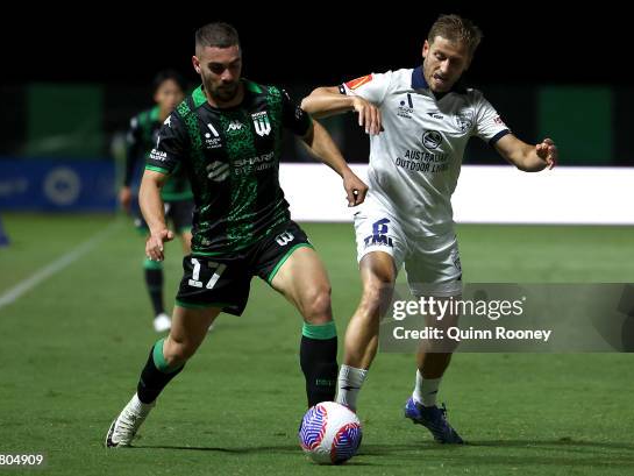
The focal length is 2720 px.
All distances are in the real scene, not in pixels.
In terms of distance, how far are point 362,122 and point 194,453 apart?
1.81 meters

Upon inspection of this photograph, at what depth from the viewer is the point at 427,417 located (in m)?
14.4

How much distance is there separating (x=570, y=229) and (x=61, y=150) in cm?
1518

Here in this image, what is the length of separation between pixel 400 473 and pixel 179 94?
1254 centimetres

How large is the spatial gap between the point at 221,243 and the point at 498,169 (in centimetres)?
2814

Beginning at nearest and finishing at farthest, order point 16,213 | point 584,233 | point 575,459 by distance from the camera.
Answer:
1. point 575,459
2. point 584,233
3. point 16,213

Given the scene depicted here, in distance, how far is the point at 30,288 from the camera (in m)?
30.3

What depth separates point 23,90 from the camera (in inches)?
2422

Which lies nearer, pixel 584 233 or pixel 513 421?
pixel 513 421

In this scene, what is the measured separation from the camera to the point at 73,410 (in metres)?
16.0

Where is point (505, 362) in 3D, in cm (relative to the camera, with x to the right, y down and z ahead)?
(143, 94, 2066)

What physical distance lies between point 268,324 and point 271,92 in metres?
11.7

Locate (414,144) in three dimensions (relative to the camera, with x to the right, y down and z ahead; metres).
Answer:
(0.52, -0.50, 14.50)

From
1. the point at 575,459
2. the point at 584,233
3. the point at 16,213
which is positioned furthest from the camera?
the point at 16,213

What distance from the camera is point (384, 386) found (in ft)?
59.8

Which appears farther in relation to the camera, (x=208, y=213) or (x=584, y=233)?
(x=584, y=233)

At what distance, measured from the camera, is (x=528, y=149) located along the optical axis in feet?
46.5

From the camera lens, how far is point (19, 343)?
21967mm

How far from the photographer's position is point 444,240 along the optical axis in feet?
48.4

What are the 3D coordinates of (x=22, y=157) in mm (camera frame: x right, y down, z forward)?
(-6370, -1737, 58933)

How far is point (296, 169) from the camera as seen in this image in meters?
32.5

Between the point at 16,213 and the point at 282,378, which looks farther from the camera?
the point at 16,213

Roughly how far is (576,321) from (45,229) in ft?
106
